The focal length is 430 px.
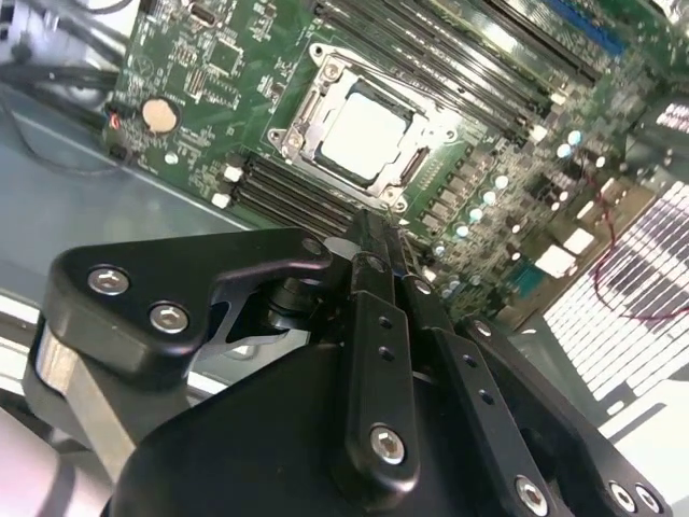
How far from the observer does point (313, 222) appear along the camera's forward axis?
29.7 centimetres

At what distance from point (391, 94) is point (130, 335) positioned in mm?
225

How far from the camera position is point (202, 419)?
6.1 cm

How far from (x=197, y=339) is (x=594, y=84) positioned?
270 mm

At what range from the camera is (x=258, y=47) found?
245 millimetres

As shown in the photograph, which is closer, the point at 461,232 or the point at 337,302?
the point at 337,302

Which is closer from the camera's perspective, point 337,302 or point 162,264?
point 162,264

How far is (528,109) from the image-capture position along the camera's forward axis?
0.838 feet

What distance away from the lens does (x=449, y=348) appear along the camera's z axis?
0.308 feet

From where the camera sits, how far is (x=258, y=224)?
300mm

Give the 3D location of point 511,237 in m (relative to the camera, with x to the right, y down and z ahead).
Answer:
(0.121, -0.013, 0.304)

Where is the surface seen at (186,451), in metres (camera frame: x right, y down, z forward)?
(-0.021, 0.026, 0.056)

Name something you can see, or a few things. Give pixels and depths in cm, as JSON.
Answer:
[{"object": "cpu", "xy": [366, 134], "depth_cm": 26.1}]

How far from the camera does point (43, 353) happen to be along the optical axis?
7.2cm

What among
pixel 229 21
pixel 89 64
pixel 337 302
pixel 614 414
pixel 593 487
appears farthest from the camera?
pixel 89 64

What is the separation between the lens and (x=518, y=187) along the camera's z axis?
0.938ft

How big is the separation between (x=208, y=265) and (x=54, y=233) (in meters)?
0.157

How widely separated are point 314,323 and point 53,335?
0.061 meters
